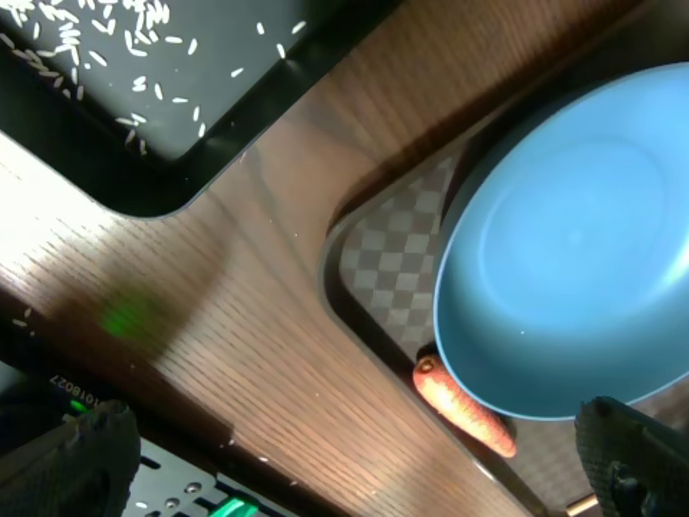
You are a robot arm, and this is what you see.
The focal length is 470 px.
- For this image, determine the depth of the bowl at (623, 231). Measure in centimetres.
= 26.8
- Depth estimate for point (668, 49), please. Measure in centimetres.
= 22.4
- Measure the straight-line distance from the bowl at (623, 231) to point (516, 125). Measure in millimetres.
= 101
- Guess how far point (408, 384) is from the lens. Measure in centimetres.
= 29.7
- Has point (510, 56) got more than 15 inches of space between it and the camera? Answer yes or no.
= No.
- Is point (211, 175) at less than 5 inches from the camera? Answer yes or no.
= No.
